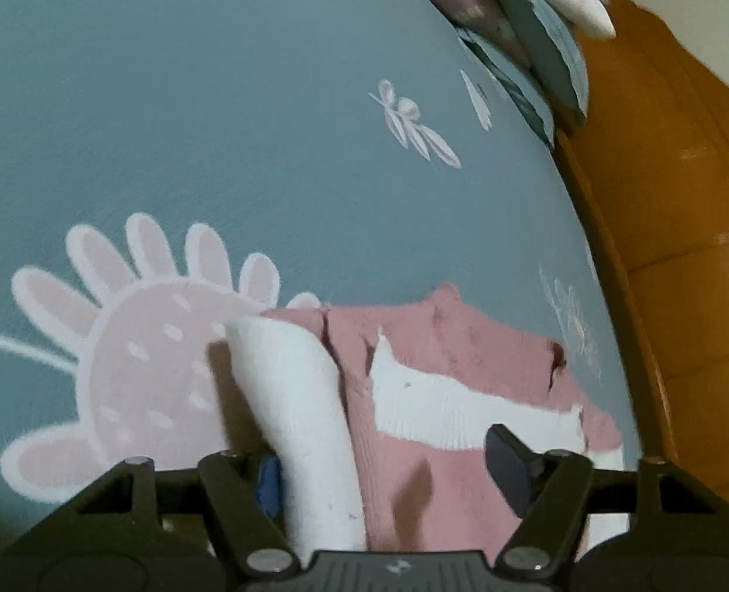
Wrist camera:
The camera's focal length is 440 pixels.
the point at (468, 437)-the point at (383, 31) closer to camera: point at (468, 437)
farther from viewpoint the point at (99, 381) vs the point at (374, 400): point at (374, 400)
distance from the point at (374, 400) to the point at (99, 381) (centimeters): 9.4
